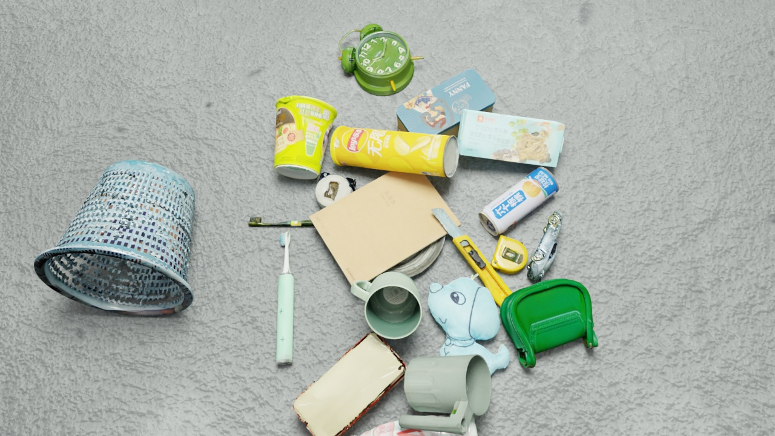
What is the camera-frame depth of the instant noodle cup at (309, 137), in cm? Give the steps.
Edges: (304, 96), (304, 179)
Actual size across the line of sight ~ 14.8 cm
Size in the image = 179 - 96 = 83 px
Focal length ~ 560 px
Depth = focal length * actual size / size in the image = 560 * 14.8 / 83 = 99.9 cm
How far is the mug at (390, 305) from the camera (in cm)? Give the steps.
Edges: (351, 292), (419, 293)
Actual size across the line of sight ~ 10.4 cm
Size in the image = sqrt((419 - 351)**2 + (293 - 292)**2) = 68 px
Depth = focal length * actual size / size in the image = 560 * 10.4 / 68 = 85.6 cm
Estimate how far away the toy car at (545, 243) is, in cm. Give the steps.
Edges: (561, 215), (531, 282)
Actual size across the line of sight ~ 12.0 cm
Size in the image = sqrt((561 - 531)**2 + (282 - 215)**2) = 73 px
Depth = focal length * actual size / size in the image = 560 * 12.0 / 73 = 92.1 cm
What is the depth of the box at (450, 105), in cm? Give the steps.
Edges: (399, 130), (487, 84)
Actual size across the line of sight ~ 17.9 cm
Size in the image = sqrt((487 - 399)**2 + (130 - 84)**2) = 99 px
Depth = focal length * actual size / size in the image = 560 * 17.9 / 99 = 101.3 cm
